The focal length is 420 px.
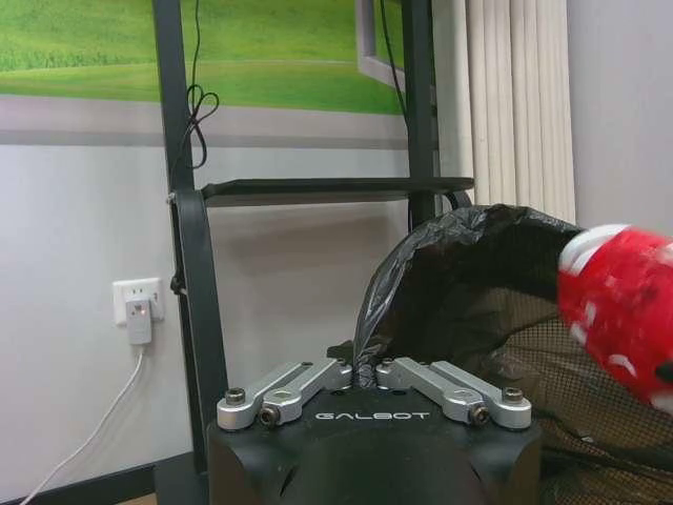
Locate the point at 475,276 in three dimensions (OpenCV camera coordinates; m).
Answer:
(0.087, 0.012, 0.260)

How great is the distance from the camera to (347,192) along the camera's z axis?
0.660m

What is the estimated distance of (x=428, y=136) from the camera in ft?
3.007

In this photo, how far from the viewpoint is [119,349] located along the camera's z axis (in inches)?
31.36

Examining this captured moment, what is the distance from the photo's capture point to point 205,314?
0.585 meters

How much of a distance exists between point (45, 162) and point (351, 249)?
2.070ft

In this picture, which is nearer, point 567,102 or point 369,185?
point 369,185

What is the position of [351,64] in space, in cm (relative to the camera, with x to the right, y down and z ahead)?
(3.5, -45.2, 96.6)

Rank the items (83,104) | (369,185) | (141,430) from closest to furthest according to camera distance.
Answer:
(369,185) < (83,104) < (141,430)

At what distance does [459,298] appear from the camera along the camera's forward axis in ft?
0.863

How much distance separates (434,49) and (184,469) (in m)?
1.068

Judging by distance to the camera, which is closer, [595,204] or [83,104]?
[83,104]

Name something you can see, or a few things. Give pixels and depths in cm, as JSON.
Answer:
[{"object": "trash bin", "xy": [494, 336], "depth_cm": 27.3}]

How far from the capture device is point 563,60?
104.5cm

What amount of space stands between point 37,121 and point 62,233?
0.653 feet

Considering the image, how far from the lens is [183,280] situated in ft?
2.171

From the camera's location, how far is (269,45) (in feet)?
2.903

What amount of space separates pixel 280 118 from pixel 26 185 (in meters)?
0.492
